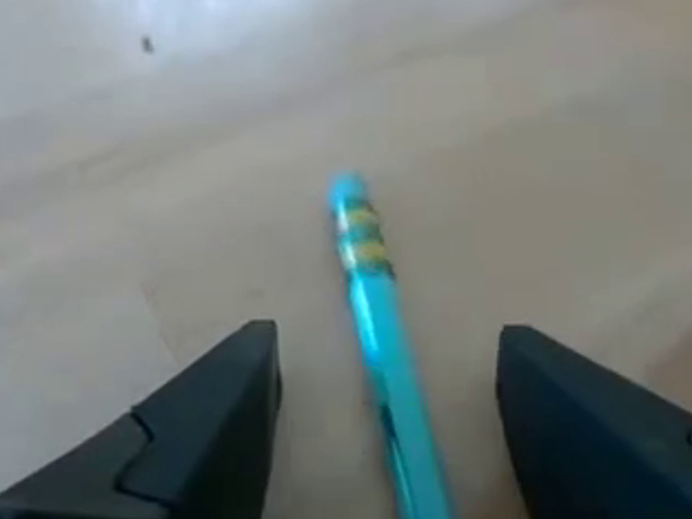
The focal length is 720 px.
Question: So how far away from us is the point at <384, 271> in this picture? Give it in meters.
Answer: That's 0.105 meters.

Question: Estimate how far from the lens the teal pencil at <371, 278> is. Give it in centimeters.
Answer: Its depth is about 10.4 centimeters.

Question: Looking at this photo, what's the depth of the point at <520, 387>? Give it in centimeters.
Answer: Estimated at 9.7 centimeters.

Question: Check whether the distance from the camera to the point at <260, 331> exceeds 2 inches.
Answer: yes

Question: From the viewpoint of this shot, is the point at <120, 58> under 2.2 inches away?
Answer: no

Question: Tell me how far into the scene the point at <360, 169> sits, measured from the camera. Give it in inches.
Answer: 4.6 inches or so.

